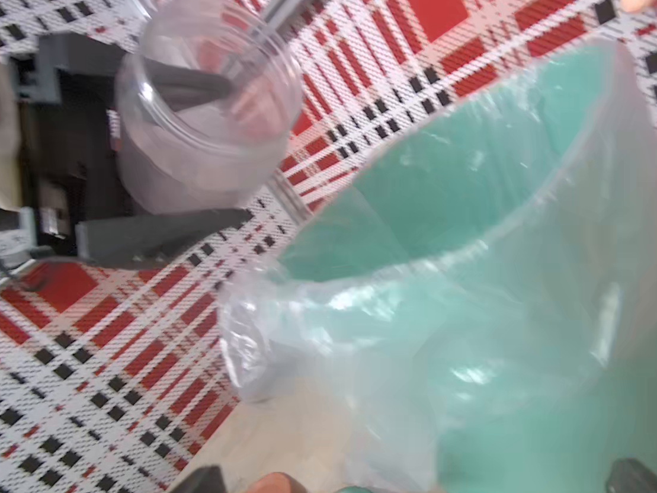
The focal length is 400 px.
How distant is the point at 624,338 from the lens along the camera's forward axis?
5.21 inches

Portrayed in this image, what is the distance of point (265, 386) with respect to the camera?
0.21 m

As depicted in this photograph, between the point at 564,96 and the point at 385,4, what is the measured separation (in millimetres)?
370

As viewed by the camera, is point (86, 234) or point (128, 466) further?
point (128, 466)

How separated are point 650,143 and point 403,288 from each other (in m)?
0.11

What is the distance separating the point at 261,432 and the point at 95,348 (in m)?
0.32

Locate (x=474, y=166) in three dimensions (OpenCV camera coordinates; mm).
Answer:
(125, -63, 324)

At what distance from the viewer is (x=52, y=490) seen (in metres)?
0.71

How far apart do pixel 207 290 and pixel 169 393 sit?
0.632 feet

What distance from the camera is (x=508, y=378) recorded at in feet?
0.46

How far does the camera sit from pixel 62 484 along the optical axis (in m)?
0.72

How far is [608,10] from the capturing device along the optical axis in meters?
0.38

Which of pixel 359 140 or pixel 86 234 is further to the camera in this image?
pixel 359 140

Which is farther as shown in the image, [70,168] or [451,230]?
[451,230]

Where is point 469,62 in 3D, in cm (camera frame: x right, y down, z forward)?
(18.9, -22.7, 51.4)

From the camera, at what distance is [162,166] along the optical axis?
226 millimetres

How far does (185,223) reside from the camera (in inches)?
9.85

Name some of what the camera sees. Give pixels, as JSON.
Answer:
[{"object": "clear plastic liner", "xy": [333, 346]}]
